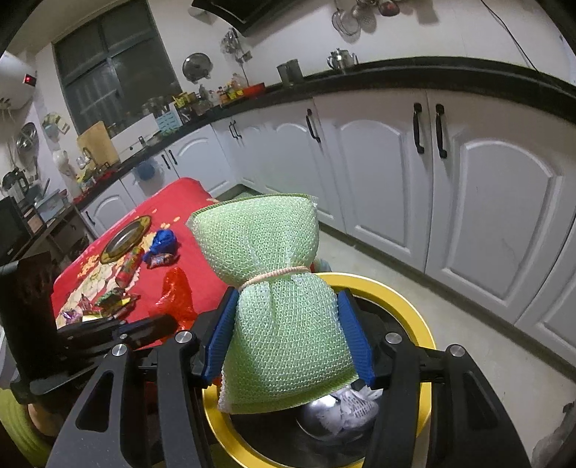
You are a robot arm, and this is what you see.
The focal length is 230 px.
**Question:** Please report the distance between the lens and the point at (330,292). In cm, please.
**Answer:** 11.7 centimeters

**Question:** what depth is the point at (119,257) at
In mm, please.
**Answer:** 440 millimeters

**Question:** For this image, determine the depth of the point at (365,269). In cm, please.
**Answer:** 90.7 centimeters

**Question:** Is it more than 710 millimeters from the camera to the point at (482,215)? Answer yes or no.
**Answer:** no

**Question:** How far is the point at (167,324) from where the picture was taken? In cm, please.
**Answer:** 15.8 centimeters

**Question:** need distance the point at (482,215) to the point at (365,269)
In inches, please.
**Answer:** 22.4 inches

